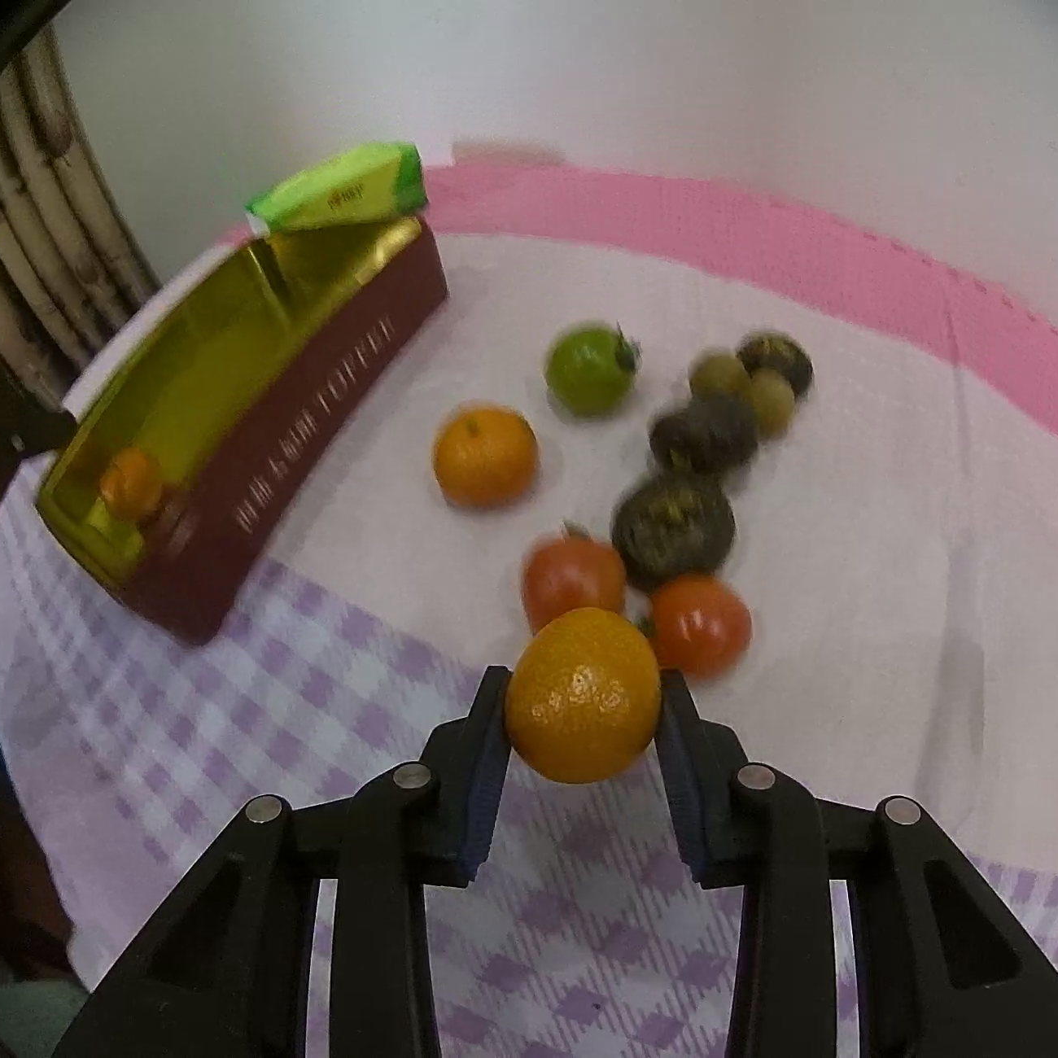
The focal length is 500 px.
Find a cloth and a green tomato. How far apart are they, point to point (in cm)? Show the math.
Cloth: pixel (978, 563), depth ≈ 16.2 cm
Green tomato: pixel (589, 361), depth ≈ 18.2 cm
Offset in the image plane ≈ 18.2 cm
Depth offset = 18.2 - 16.2 = 2.0 cm
Distance = sqrt(offset in the image plane^2 + depth offset^2) = sqrt(18.2^2 + 2.0^2) = 18.3 cm
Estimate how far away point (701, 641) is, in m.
0.13
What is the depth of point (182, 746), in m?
0.14
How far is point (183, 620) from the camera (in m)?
0.15
